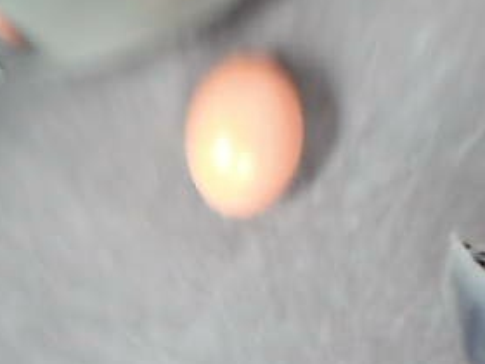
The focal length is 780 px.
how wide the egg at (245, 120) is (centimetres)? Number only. 4.3
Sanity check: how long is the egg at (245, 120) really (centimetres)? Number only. 6.1
